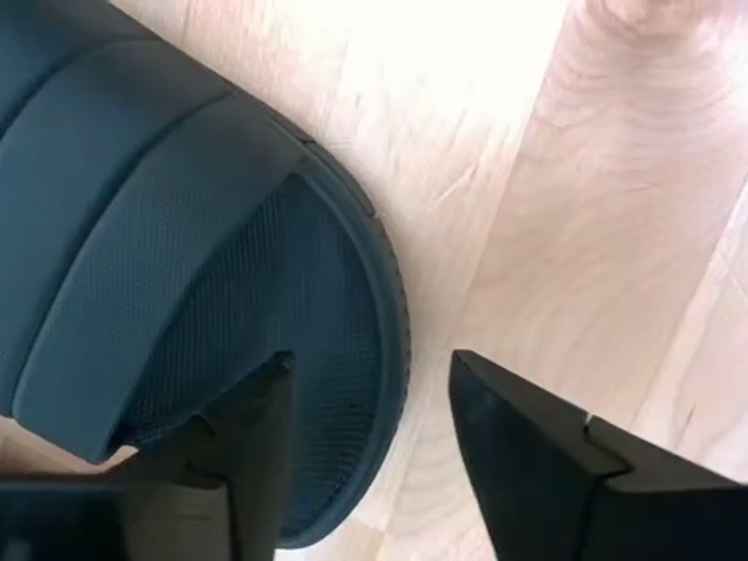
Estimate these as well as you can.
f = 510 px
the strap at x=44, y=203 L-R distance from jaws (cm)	left 6.0
